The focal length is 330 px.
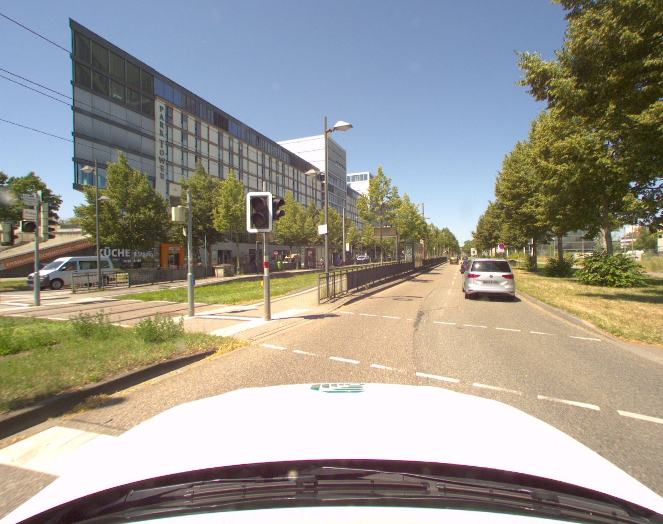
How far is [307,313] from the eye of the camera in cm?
959

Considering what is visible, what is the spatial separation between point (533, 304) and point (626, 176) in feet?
20.8

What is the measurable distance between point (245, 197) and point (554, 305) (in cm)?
2187

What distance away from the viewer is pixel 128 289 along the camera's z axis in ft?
59.3

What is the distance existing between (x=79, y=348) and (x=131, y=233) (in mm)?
28587

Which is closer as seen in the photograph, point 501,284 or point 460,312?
point 460,312

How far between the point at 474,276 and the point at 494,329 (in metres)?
5.06

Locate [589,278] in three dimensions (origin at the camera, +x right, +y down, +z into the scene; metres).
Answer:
(14.28, 0.90, 18.38)

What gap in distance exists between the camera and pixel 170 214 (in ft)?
111

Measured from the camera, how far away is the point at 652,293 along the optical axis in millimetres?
13633

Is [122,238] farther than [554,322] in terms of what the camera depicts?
Yes

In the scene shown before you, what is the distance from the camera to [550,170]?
59.5 ft

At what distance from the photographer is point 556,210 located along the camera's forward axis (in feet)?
71.3

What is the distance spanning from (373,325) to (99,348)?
5.32 m

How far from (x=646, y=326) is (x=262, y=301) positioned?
11141 mm

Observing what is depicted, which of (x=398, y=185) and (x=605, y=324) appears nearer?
(x=605, y=324)

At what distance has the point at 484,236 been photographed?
74582 millimetres

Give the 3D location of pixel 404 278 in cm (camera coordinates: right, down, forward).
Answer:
(512, 111, 2349)

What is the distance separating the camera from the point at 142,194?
2917 cm

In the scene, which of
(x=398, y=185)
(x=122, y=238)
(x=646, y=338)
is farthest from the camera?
(x=122, y=238)

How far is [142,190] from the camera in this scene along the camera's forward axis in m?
29.7

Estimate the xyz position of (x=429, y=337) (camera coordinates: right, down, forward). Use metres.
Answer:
(1.99, 1.51, 6.79)

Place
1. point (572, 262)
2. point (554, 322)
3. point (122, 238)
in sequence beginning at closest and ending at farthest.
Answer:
point (554, 322), point (572, 262), point (122, 238)
